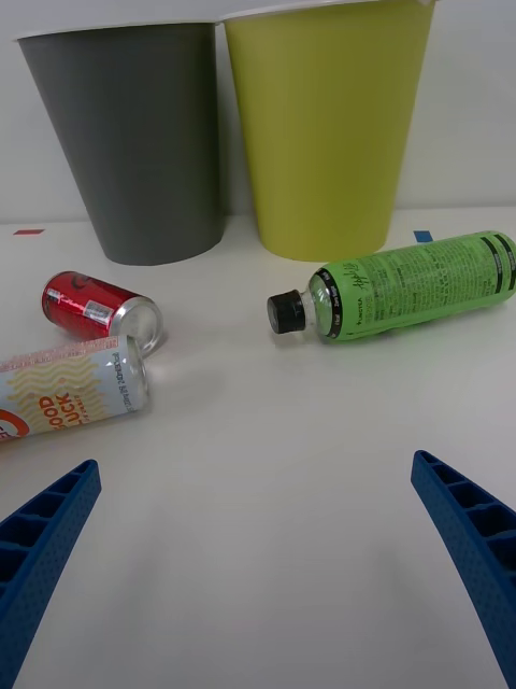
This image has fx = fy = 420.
Looking at the spot at (400, 262) and the spot at (183, 579), what sits nearer the lens is the spot at (183, 579).
A string stretched from the spot at (58, 313) to the spot at (396, 489) would measure 0.296 m.
The distance between the camera and the spot at (178, 213) comes out to 0.478 m.
Of the spot at (457, 128) and the spot at (58, 313), the one nearer the lens is the spot at (58, 313).
The estimated distance from the spot at (457, 128) to the spot at (183, 579) is 0.588 m.
The segment joining the spot at (178, 213) and the spot at (414, 290) has a length of 0.284 m.
From the viewpoint of this photo, the spot at (414, 290) is 0.316 m away.
The distance from the camera to the spot at (396, 489) is 0.231 m.
